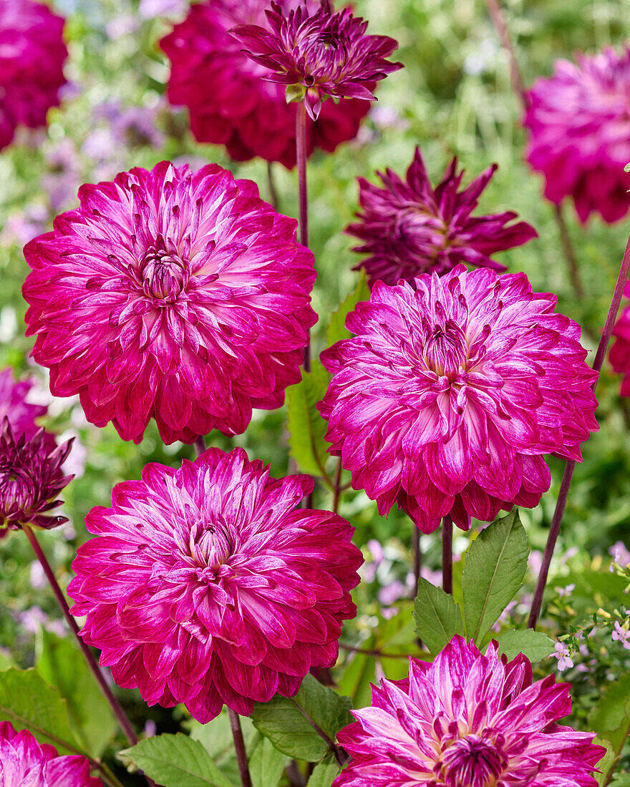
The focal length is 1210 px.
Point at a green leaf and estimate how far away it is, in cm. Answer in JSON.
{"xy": [494, 573], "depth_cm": 49.6}
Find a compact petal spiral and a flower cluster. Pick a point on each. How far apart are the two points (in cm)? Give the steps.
Compact petal spiral: at (172, 303), depth ≈ 50.9 cm
Flower cluster: at (214, 583), depth ≈ 49.0 cm
Gap in the image plane ≈ 11.7 cm
Depth gap = 50.9 − 49.0 = 1.9 cm
Straight-line distance = √(gap in the image plane² + depth gap²) = √(11.7² + 1.9²) = 11.9 cm
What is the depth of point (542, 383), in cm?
48.2
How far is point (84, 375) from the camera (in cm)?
50.2
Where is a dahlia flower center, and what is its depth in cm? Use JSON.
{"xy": [163, 272], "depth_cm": 50.5}
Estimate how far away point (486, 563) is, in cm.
49.4
